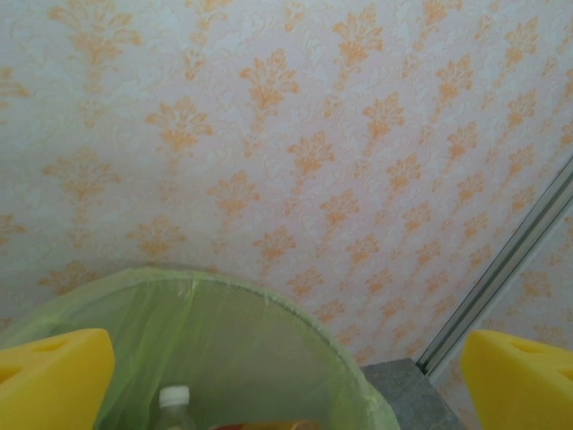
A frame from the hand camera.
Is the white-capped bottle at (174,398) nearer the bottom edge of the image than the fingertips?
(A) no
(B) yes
(B)
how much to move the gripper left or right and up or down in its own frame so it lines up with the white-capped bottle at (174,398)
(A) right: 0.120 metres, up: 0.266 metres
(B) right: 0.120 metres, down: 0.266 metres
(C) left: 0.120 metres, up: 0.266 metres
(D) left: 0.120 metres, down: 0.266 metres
(D)
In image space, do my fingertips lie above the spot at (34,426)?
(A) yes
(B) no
(A)
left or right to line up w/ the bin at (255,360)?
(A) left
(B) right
(A)
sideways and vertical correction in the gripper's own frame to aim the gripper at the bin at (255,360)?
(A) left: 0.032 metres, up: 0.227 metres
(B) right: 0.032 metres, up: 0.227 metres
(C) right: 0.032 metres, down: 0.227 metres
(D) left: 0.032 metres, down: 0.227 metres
(D)
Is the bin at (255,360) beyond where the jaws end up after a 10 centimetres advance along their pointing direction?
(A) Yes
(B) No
(A)
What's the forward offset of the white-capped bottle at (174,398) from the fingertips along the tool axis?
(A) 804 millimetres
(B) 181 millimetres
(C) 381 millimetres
(B)
